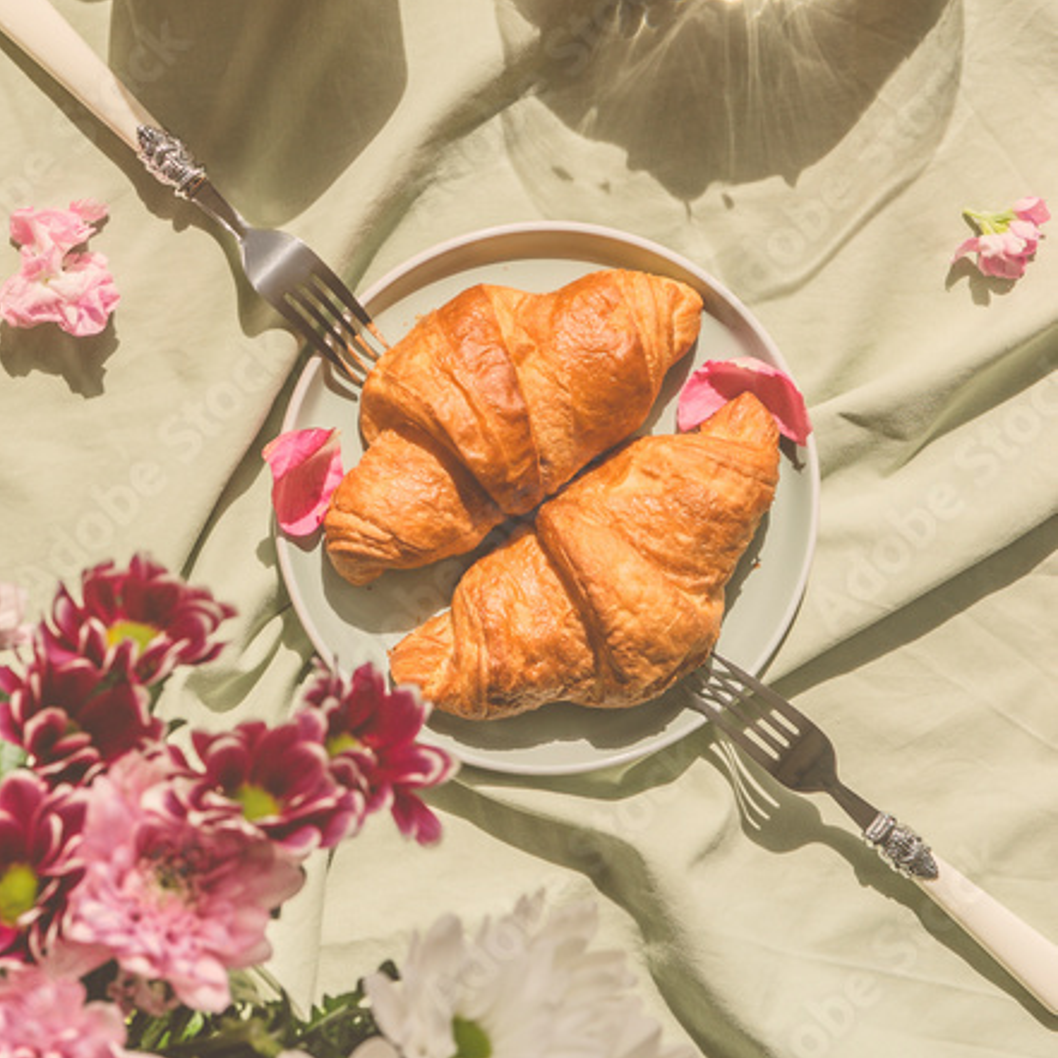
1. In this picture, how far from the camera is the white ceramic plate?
about 0.808 m
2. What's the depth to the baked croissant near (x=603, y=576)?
about 0.771 m
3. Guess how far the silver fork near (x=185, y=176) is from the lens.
about 0.805 m
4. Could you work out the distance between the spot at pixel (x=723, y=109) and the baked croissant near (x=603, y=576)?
about 0.164 m
